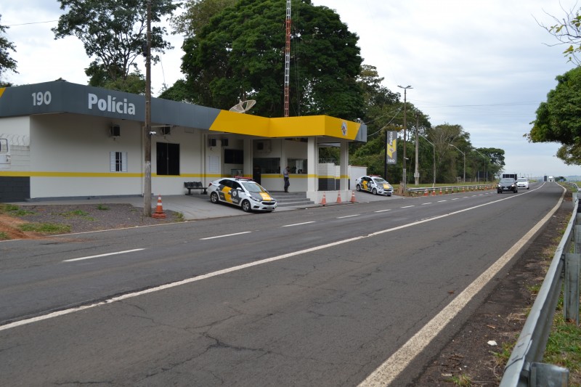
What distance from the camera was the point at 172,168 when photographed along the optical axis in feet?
90.1

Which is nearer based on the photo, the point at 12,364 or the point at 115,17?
the point at 12,364

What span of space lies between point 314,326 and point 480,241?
852cm

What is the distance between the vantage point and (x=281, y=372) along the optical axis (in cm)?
417

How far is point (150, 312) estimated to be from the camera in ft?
19.2

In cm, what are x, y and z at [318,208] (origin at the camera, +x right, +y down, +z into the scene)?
(158, 86, 2683)

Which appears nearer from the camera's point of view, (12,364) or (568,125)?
(12,364)

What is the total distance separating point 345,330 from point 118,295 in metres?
3.31

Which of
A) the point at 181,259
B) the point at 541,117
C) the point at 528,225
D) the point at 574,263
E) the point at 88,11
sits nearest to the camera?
the point at 574,263

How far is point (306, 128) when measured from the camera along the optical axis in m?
29.7

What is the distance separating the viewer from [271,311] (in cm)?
601

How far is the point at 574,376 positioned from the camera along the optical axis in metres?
4.00

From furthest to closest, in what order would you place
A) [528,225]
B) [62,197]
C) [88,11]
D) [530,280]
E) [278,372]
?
[88,11]
[62,197]
[528,225]
[530,280]
[278,372]

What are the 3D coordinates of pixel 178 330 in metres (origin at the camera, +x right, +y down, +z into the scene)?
(-1.23, 1.51, 5.20)

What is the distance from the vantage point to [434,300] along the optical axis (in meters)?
6.62

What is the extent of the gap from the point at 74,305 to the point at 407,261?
20.3ft

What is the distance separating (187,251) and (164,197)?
52.6ft

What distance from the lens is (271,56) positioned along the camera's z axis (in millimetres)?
39406

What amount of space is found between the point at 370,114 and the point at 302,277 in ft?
223

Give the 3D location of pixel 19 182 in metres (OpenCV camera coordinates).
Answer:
(-11.36, -0.46, 19.89)

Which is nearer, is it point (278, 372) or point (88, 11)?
point (278, 372)

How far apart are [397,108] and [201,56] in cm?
3740

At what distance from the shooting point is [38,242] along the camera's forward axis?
12.5 m
